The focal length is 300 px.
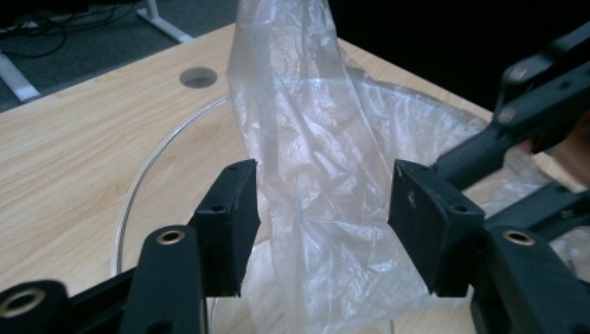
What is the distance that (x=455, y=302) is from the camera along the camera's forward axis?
253 mm

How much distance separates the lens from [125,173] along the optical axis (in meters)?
0.299

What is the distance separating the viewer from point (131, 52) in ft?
5.020

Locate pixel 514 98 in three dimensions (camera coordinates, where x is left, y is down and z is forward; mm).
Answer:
(-98, -30, 133)

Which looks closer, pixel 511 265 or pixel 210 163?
pixel 511 265

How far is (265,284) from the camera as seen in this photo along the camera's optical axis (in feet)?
0.807

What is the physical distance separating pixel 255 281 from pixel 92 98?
301 millimetres

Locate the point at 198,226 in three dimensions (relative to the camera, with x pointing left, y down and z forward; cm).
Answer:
(2.3, 1.4, 7.2)

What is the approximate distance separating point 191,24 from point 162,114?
169.8cm

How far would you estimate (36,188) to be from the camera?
277 mm

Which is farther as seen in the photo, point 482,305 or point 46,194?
point 46,194

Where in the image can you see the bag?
(313, 131)

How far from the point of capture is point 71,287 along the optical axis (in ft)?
0.748

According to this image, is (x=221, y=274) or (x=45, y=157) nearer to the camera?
(x=221, y=274)

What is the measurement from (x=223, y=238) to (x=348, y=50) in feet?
1.612

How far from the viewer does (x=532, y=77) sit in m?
0.128

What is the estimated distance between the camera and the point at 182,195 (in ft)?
0.953

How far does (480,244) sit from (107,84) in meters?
0.439
